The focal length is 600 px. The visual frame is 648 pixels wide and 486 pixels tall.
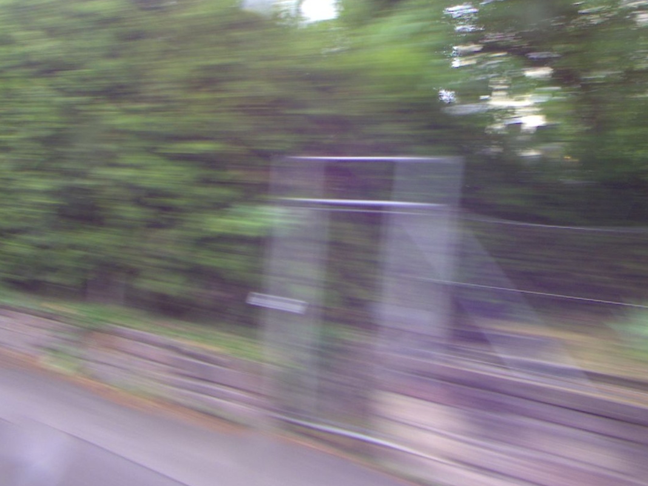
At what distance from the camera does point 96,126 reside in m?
5.64

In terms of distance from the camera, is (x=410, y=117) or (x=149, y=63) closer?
(x=149, y=63)

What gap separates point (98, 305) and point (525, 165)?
5.95 m

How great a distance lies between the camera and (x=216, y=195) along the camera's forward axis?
5.13 metres

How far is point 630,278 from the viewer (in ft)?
29.0

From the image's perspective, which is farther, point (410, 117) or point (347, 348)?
point (410, 117)

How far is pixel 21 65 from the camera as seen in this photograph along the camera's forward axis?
666 centimetres

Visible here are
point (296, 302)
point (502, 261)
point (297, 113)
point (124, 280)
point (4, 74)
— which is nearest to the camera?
point (296, 302)

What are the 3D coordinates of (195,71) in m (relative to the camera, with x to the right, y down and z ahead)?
(-1.12, -1.45, 5.43)

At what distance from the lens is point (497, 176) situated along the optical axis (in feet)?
27.6

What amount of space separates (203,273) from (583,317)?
19.8 ft

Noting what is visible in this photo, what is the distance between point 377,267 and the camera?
6.51 m

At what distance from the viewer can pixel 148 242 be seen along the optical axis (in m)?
5.73

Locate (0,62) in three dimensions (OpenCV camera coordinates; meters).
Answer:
(-3.47, -1.88, 6.87)

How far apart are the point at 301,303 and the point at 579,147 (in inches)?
238

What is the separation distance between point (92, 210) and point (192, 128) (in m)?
1.93

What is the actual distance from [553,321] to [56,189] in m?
6.48

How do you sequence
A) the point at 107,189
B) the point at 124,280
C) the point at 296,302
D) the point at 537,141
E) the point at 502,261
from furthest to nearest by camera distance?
the point at 537,141 > the point at 502,261 > the point at 124,280 > the point at 107,189 > the point at 296,302

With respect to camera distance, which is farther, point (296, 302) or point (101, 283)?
point (101, 283)

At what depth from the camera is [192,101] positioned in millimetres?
5255

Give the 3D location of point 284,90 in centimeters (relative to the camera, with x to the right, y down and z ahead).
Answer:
(-31, -122, 507)

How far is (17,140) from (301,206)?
3.12m

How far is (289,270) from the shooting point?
4.88 m
